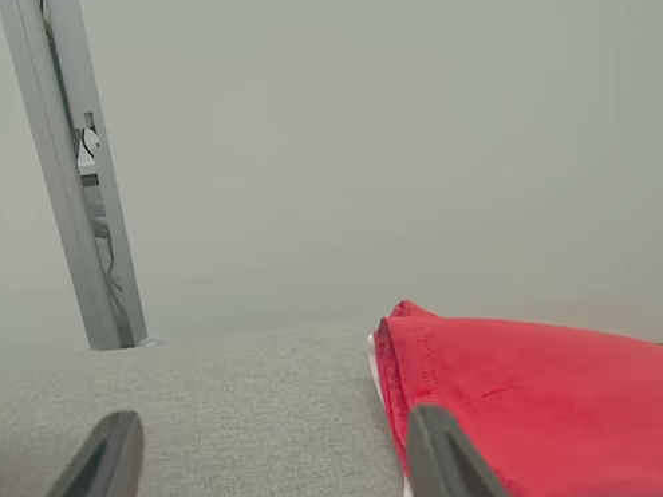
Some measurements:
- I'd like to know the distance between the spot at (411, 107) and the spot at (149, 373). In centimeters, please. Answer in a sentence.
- Going straight from the spot at (411, 107) to the spot at (149, 373) covers 43.0 cm.
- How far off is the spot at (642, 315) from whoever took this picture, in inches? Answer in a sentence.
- The depth of the spot at (642, 315) is 33.1 in.
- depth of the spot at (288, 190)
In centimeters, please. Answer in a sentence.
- Relative to the camera, the spot at (288, 190) sits at a depth of 72.6 cm.
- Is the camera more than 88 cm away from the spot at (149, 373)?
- No
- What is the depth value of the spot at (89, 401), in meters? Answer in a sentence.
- The camera is separated from the spot at (89, 401) by 0.373 m.
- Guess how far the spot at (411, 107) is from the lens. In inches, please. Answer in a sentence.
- The spot at (411, 107) has a depth from the camera of 28.5 in.
